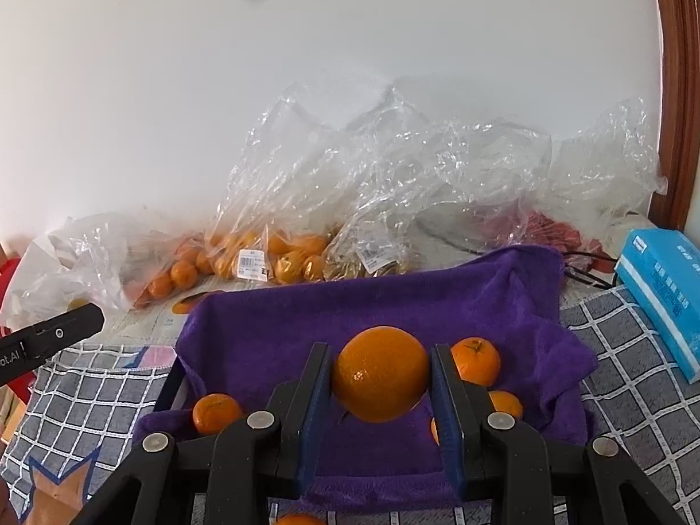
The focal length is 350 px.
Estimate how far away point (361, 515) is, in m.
0.191
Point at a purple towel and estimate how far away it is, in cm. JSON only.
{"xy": [245, 343], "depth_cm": 33.4}
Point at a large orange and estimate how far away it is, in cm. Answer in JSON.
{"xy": [381, 369], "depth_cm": 10.5}
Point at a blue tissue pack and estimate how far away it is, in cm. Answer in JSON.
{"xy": [656, 273], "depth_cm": 25.3}
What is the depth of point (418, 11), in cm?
34.9
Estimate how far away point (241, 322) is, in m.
0.346
